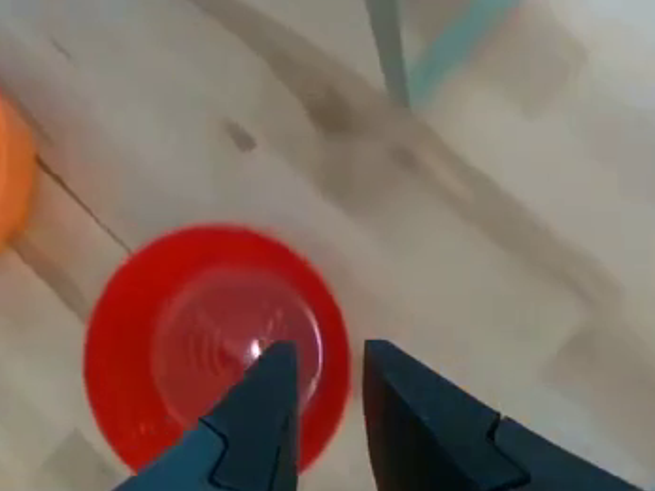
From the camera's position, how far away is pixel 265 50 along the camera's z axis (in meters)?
0.32

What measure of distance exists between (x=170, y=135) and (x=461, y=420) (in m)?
0.28

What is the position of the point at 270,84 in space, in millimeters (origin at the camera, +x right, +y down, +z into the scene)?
(-29, -82, 314)

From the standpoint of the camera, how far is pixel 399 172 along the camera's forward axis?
301 millimetres

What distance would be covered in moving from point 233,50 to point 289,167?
0.228 feet

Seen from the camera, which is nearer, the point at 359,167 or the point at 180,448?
the point at 180,448

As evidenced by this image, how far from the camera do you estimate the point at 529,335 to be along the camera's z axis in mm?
286

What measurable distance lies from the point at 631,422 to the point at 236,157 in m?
0.22

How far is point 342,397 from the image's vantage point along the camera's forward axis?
0.25 metres

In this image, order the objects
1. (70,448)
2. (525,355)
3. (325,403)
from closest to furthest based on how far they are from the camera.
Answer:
(325,403) → (525,355) → (70,448)

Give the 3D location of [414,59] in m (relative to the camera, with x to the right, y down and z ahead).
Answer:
(0.042, -0.090, 0.306)

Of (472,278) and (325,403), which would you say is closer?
(325,403)

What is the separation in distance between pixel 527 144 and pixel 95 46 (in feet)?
0.76

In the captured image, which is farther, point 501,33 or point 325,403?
point 501,33

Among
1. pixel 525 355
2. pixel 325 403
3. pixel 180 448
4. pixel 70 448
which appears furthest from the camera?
pixel 70 448

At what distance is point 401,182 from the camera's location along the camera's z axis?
0.986 feet

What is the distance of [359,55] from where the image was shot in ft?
1.02

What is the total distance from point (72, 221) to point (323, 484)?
7.40 inches

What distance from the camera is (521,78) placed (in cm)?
29.9

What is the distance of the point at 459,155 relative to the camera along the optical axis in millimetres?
299

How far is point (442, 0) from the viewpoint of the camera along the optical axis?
307 mm

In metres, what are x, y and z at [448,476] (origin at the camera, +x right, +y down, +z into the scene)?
(0.013, 0.026, 0.068)

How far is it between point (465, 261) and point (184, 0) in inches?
7.84
